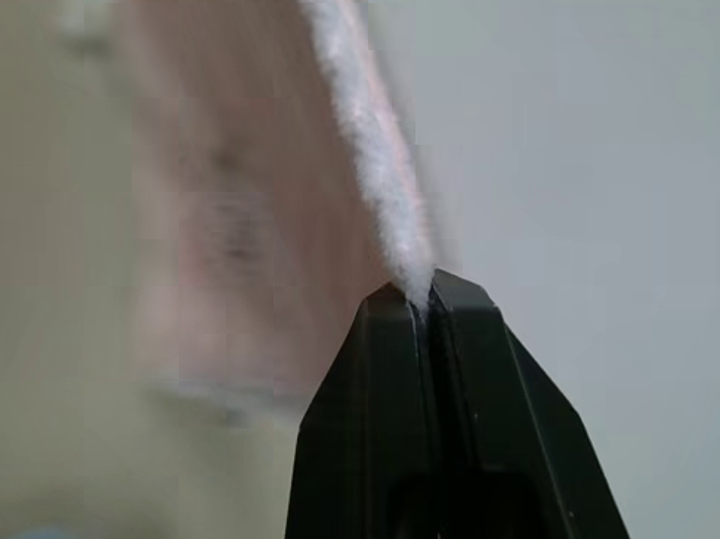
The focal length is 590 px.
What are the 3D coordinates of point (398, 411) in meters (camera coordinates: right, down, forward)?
(0.004, 0.016, 0.064)

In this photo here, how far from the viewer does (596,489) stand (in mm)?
61

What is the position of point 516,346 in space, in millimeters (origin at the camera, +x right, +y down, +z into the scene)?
(19, 10, 72)

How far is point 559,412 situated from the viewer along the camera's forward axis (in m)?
0.066

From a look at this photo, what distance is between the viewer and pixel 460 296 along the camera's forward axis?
8.0 cm

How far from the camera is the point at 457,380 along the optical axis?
0.223 feet

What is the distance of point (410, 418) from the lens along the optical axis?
0.064 meters

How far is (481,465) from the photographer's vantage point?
6.0 centimetres

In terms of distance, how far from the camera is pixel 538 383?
69 millimetres

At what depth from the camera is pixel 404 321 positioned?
0.247 feet

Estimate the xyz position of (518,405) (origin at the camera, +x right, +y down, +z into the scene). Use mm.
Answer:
(18, 15, 66)

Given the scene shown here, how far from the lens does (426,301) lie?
0.082 m
